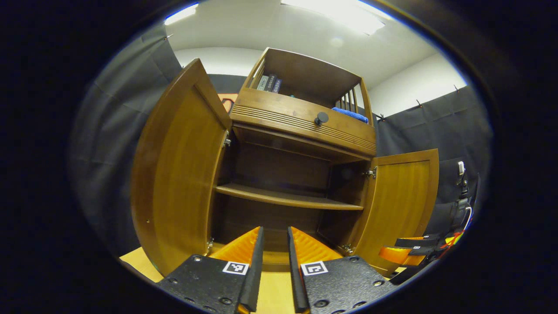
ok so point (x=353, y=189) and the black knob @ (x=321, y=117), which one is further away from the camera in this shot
point (x=353, y=189)
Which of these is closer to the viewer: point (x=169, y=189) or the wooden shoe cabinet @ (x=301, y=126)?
point (x=169, y=189)
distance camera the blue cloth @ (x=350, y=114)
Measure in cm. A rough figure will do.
about 50 cm
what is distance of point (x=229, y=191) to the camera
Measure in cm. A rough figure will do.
about 38 cm
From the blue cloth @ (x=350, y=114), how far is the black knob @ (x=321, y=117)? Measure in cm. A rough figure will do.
about 21 cm
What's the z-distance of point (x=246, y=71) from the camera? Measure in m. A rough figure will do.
about 1.09 m
